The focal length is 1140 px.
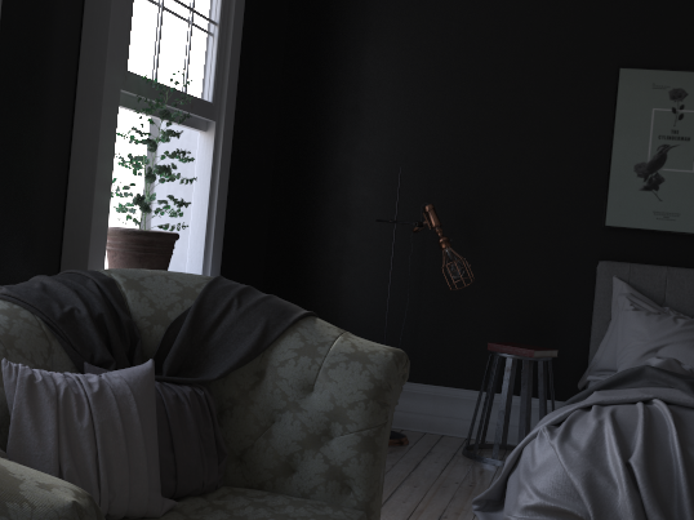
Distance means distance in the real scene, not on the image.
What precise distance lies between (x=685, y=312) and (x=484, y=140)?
175 cm

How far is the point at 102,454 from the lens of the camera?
3204 mm

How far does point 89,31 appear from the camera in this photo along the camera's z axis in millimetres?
5041

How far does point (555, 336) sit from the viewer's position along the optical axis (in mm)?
7803

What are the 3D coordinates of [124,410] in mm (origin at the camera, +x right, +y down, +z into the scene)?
(-652, 441, 3334)

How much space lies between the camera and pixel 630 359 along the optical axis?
694 cm

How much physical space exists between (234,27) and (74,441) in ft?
12.9

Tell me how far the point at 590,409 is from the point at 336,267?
300 cm

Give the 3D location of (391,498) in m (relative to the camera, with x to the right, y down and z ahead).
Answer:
(0.23, 1.22, 5.89)

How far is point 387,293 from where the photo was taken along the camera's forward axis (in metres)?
8.05

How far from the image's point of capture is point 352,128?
319 inches

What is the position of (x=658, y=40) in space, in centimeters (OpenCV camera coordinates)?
(206, -146, 765)

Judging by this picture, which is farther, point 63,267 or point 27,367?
point 63,267

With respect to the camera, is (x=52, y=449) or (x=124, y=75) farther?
(x=124, y=75)

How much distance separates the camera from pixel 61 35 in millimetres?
4874

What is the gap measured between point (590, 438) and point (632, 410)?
287 millimetres

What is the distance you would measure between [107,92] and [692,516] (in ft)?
10.1

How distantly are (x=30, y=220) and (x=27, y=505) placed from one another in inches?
132

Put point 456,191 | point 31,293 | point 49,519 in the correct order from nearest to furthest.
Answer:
point 49,519, point 31,293, point 456,191

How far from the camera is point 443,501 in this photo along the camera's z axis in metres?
5.95

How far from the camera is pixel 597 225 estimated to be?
7739 millimetres

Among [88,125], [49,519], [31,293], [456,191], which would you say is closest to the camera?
[49,519]

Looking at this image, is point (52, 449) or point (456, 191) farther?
point (456, 191)
